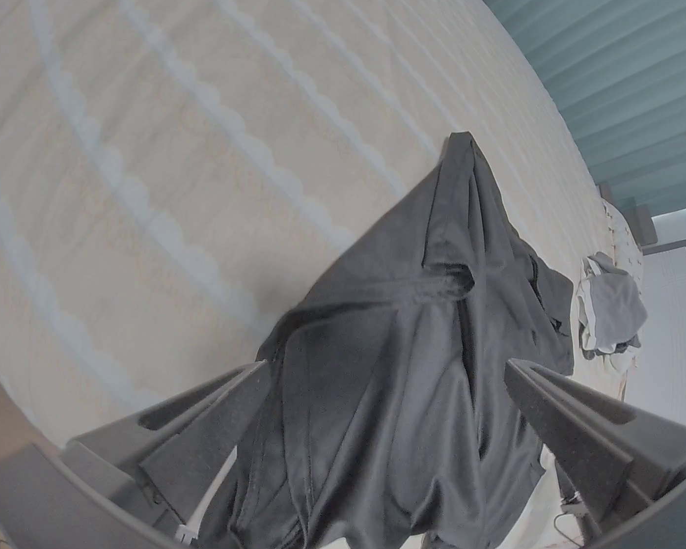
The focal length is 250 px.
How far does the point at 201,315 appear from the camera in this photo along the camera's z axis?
0.13 meters

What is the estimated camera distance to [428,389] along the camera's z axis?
196 millimetres

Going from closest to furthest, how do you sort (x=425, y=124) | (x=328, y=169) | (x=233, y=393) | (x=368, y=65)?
1. (x=233, y=393)
2. (x=328, y=169)
3. (x=368, y=65)
4. (x=425, y=124)

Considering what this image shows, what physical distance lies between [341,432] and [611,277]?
0.65 meters

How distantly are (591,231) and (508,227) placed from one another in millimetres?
683

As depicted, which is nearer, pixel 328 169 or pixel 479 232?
pixel 328 169

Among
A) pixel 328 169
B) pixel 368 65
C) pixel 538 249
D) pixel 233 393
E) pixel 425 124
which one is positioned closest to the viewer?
pixel 233 393

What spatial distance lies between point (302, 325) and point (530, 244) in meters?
0.35

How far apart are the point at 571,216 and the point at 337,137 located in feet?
2.11

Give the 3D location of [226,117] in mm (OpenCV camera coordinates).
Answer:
(-81, -101, 145)

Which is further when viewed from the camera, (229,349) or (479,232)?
(479,232)

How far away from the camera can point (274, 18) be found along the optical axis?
162 mm

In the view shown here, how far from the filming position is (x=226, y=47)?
0.471 ft

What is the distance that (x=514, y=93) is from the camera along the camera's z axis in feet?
1.36

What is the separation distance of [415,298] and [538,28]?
61.01 inches

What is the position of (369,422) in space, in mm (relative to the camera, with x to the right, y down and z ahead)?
(15, 103, 167)

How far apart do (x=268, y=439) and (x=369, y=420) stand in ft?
0.23

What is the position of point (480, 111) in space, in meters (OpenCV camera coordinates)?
(0.207, -0.249, 0.304)

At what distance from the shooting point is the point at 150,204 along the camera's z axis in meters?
0.12

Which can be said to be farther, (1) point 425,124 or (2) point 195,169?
(1) point 425,124

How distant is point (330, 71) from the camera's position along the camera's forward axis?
18.5 cm

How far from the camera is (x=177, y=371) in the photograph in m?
0.12

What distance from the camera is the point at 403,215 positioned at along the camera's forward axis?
190 millimetres
